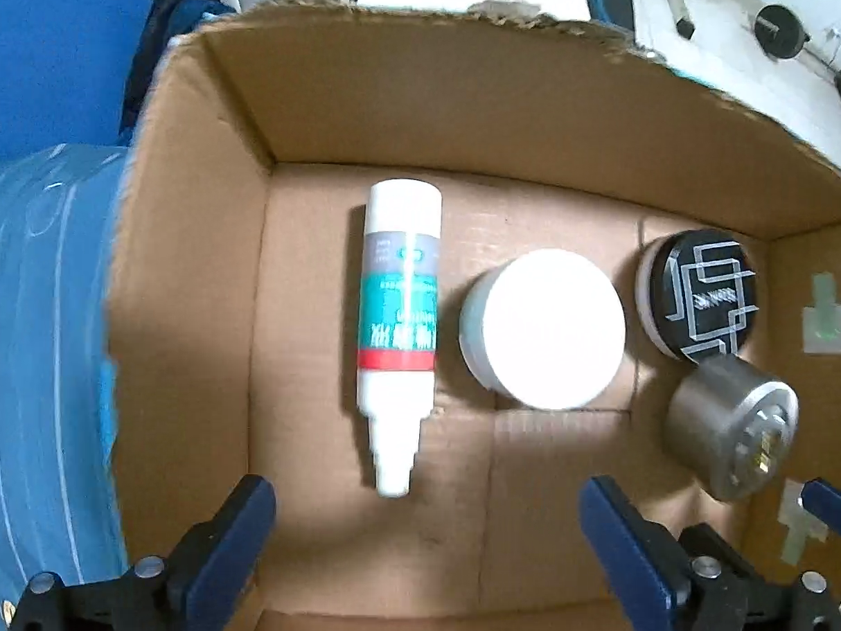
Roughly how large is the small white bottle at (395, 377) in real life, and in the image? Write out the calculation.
Physical size ≈ 12.2 cm
Edges: (390, 497), (404, 178)
Size in pixels = √((404 − 390)² + (497 − 178)²) = 319 px
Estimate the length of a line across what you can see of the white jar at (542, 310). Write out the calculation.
Physical size ≈ 5.7 cm
Edges: (542, 249), (542, 409)
Size in pixels = 409 − 249 = 160 px
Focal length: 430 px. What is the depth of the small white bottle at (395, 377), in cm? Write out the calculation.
Distance = focal length × physical size ÷ size in pixels = 430 × 12.2 ÷ 319 = 16.4 cm
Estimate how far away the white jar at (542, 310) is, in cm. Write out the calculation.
Distance = focal length × physical size ÷ size in pixels = 430 × 5.7 ÷ 160 = 15.3 cm
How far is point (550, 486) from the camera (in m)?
0.188
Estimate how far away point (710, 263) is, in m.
0.165
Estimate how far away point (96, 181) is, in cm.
16.0
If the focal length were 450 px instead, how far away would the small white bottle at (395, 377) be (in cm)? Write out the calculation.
Distance = focal length × physical size ÷ size in pixels = 450 × 12.2 ÷ 319 = 17.2 cm
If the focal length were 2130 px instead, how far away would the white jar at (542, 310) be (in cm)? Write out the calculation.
Distance = focal length × physical size ÷ size in pixels = 2130 × 5.7 ÷ 160 = 75.9 cm
